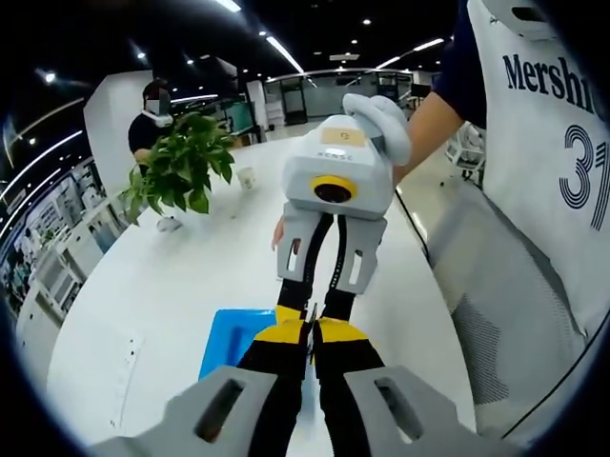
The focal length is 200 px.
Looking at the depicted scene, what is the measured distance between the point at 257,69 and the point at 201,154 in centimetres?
571.4

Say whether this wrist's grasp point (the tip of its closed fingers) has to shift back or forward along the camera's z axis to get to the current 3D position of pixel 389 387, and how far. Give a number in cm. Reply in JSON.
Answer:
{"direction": "back", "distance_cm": 6.9}

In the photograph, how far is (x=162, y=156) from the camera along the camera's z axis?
418mm

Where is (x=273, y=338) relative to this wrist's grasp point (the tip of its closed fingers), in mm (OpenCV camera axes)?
(-20, -7, -33)

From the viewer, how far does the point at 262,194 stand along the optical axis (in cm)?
69.0

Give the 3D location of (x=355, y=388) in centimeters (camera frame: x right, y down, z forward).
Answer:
(1.5, 4.9, 4.6)

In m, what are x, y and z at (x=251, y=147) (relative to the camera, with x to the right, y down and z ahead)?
(-0.472, -0.681, 1.521)

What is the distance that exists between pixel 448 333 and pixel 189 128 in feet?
2.453

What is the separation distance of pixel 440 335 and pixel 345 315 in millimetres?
212

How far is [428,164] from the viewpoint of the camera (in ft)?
8.898

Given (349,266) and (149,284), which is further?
(149,284)

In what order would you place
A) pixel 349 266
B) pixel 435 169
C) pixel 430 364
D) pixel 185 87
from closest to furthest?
1. pixel 349 266
2. pixel 430 364
3. pixel 435 169
4. pixel 185 87

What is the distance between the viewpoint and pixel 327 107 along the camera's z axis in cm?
529.3

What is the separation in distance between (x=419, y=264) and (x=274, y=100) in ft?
21.402

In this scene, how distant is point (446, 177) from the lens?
224.8 cm

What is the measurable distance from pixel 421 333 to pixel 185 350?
1.273 ft

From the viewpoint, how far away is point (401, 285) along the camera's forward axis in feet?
1.027

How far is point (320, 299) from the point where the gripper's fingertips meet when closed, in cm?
21.6

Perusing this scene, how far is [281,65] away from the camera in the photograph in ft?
13.760

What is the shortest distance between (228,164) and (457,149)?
216.3cm

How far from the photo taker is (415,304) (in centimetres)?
27.7

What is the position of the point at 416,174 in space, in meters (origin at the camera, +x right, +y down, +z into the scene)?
(1.504, -0.760, 2.442)

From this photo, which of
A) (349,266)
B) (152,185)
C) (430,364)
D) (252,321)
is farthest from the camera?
(152,185)

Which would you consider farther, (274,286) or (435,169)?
(435,169)

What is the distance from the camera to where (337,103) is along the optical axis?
518.5cm

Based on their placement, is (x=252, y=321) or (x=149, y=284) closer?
(x=252, y=321)

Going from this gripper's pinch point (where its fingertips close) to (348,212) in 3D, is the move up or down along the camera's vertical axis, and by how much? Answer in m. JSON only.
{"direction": "up", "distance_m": 0.070}
